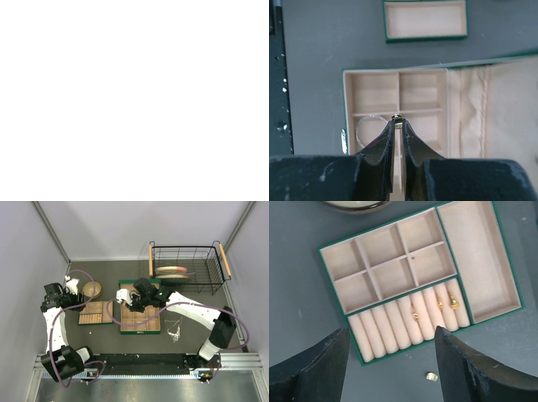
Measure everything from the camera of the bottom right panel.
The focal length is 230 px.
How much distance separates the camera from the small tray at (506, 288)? Looks like 30.8 centimeters.
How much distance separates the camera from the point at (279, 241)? Looks like 28.2 centimeters.
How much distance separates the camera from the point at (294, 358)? Looks like 9.1 centimeters.
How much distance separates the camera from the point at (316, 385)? Looks like 8.5 centimeters.
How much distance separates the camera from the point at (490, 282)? Looks like 30.7 centimeters.
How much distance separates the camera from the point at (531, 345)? Looks like 32.5 centimeters.
